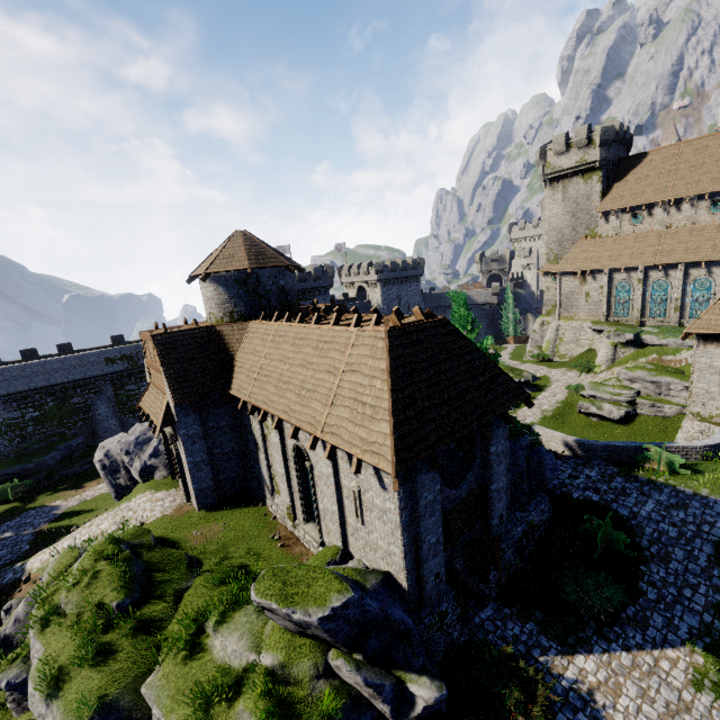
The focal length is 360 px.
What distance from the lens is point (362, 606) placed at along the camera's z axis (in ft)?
30.9

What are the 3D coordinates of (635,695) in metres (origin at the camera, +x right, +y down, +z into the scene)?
(8.17, 9.97, 10.69)

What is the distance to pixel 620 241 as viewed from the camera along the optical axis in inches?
1479

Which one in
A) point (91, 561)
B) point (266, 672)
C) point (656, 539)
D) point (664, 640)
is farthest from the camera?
point (656, 539)

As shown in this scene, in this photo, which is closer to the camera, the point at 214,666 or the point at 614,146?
the point at 214,666

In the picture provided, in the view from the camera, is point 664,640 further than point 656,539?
No

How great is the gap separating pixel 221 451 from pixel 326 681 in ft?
40.2

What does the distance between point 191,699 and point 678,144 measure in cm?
5421

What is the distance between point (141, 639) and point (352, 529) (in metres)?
7.32

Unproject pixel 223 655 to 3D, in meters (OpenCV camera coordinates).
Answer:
(-3.78, 8.16, 9.95)

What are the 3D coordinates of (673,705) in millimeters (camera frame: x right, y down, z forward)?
(9104, 10052, 10461)

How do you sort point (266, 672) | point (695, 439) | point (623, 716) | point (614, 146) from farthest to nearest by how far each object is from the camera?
point (614, 146), point (695, 439), point (623, 716), point (266, 672)

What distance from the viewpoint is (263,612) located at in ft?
35.2

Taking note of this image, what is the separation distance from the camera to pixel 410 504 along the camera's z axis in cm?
1046

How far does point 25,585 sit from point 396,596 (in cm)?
1947

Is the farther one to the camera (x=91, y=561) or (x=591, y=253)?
(x=591, y=253)

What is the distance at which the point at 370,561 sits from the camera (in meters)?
12.1

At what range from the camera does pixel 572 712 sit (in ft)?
33.8

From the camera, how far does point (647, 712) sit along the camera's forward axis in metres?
10.3

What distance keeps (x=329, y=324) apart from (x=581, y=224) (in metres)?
40.2

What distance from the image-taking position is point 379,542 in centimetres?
1144

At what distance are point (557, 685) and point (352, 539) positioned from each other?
7390mm

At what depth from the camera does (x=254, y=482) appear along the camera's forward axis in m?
19.2
